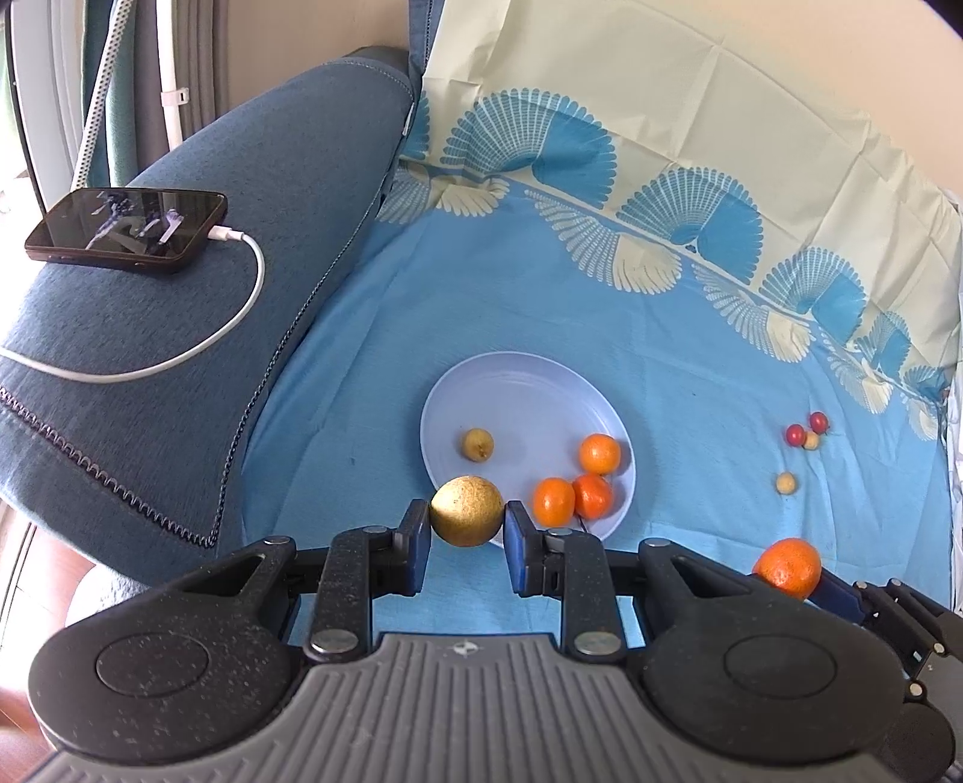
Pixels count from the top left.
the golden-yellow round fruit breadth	0.9 in
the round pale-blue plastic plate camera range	16.2 in
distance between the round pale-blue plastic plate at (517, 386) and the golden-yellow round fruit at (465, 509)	11.3 in
